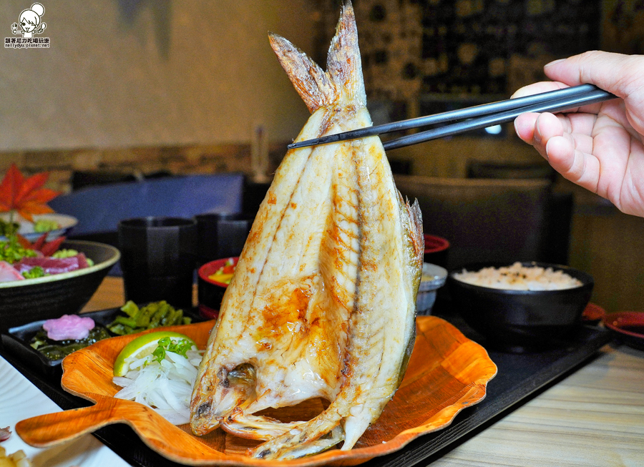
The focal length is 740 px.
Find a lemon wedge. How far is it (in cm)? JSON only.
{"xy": [143, 349], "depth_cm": 53.4}
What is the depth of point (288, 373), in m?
0.49
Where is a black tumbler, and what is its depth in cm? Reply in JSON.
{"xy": [158, 259], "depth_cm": 66.4}
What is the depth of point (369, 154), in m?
0.47
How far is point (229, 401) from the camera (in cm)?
48.4
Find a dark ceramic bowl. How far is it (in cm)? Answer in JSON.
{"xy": [521, 310], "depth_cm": 57.5}
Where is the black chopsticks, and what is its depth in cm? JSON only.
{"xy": [474, 116], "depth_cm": 47.2}
